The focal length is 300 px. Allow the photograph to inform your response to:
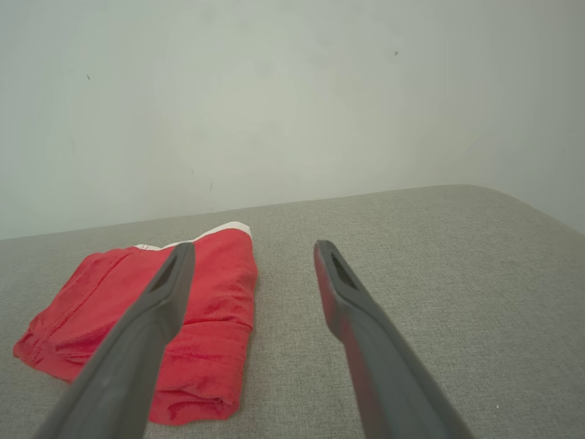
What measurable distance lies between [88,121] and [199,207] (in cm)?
27.8

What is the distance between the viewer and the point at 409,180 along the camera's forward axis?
66.0 centimetres

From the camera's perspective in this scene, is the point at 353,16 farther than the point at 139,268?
Yes

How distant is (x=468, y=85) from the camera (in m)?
0.60

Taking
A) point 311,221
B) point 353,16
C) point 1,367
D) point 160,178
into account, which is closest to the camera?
point 1,367

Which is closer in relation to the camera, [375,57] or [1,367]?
[1,367]

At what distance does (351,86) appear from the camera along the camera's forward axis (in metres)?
0.59

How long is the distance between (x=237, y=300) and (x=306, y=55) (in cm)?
49.4

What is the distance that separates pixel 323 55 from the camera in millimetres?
564

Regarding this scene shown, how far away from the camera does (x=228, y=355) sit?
0.641 feet

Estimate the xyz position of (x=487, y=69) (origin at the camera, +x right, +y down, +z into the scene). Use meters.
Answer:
(0.358, -0.276, 0.589)

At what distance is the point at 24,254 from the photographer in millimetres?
406

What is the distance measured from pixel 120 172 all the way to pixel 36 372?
488 mm

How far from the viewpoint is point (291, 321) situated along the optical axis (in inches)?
9.81

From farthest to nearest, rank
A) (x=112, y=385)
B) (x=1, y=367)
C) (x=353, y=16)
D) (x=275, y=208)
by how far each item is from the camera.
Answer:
(x=353, y=16) > (x=275, y=208) > (x=1, y=367) > (x=112, y=385)

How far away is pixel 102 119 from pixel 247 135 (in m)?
0.29

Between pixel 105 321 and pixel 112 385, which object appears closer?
pixel 112 385

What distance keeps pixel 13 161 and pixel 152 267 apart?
60.6cm

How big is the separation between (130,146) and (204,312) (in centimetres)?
51.7

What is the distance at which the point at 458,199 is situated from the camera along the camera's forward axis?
1.475 ft

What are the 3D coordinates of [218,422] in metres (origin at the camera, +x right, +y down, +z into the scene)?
(-0.048, 0.132, 0.180)

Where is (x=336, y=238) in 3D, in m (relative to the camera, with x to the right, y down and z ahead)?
(0.053, 0.022, 0.362)

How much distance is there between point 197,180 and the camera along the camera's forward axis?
633mm
